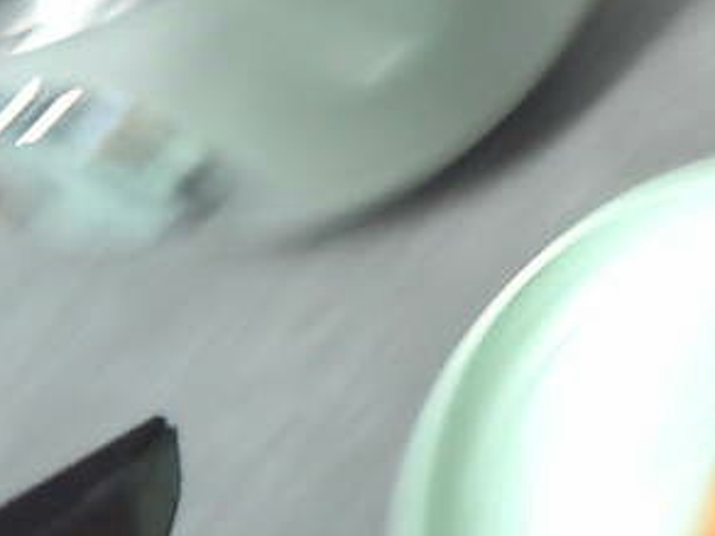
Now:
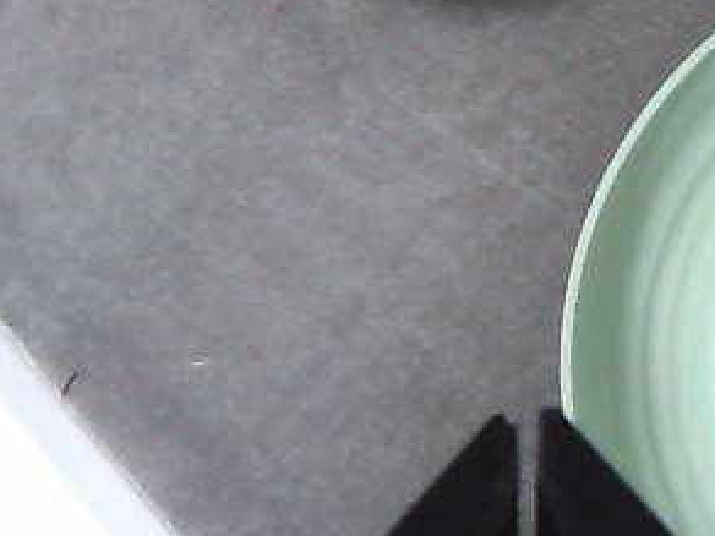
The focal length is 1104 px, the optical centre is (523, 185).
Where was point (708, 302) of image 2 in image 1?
[542, 521]
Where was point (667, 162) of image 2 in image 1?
[494, 388]
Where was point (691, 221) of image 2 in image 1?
[521, 442]
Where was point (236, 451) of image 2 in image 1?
out of view
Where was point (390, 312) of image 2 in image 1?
out of view
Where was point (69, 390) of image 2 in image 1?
out of view
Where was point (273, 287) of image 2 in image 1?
hidden
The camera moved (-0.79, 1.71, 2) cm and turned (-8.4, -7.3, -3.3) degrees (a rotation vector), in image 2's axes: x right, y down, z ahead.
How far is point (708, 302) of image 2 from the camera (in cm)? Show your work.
Match in image 1: (542, 521)
Lens distortion: small
With the camera's turn undone = (542, 521) rotated by (8.4, 7.3, 3.3) degrees = (667, 357)
Disparity in y = 357 - 302 = 55 px
Pixels from centre = 357 - 185 = 172 px
Depth = (focal length * move down - pixels from centre * move ahead) / disparity = (1104 * 1.71 - 172 * 2) / 55 = (1887.84 - 344) / 55 = 1543.84 / 55 = 28.1 cm
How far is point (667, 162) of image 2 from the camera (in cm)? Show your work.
Match in image 1: (494, 388)
Lens distortion: small
With the camera's turn undone = (494, 388) rotated by (8.4, 7.3, 3.3) degrees = (628, 226)
Disparity in y = 226 - 162 = 64 px
Pixels from centre = 226 - 185 = 41 px
Depth = (focal length * move down - pixels from centre * move ahead) / disparity = (1104 * 1.71 - 41 * 2) / 64 = (1887.84 - 82) / 64 = 1805.84 / 64 = 28.2 cm
